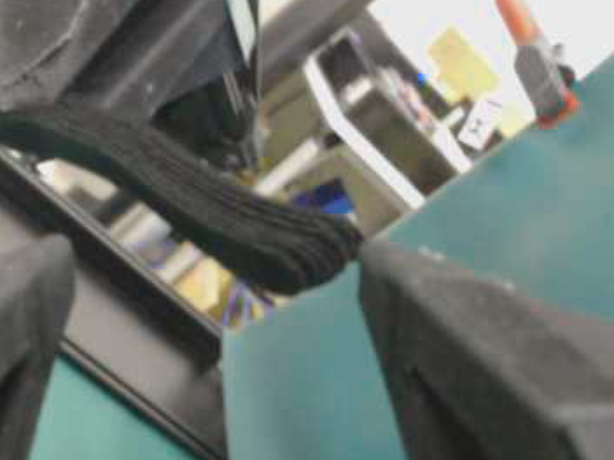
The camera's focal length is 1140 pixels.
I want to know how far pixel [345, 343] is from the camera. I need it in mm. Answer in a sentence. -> Pixel [345, 343] sits 807mm from the camera.
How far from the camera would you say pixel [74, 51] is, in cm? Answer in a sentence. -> Looking through the camera, pixel [74, 51] is about 18.9cm away.
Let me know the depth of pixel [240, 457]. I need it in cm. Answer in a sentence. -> From where the picture was taken, pixel [240, 457] is about 78.4cm away.
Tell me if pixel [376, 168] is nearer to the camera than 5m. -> Yes.
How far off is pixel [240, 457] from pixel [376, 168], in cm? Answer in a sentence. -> The vector from pixel [376, 168] to pixel [240, 457] has a length of 216.1cm.
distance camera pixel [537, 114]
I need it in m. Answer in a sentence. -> Pixel [537, 114] has a depth from the camera of 0.852m.
